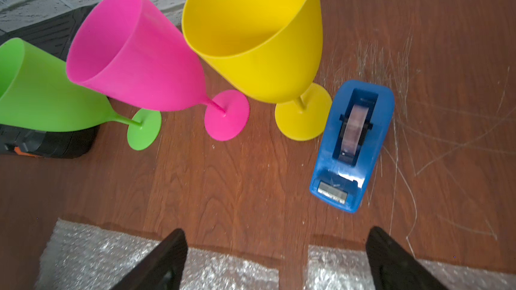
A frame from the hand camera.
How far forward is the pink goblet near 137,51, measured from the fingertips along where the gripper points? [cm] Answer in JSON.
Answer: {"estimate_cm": 8.7}
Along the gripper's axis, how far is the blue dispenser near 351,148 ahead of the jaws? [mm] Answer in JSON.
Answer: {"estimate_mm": 90}
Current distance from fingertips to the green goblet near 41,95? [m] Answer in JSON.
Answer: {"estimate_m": 0.274}
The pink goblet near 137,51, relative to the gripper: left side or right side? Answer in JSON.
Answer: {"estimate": "left"}
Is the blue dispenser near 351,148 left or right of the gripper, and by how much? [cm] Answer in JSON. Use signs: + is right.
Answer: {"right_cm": 6.4}
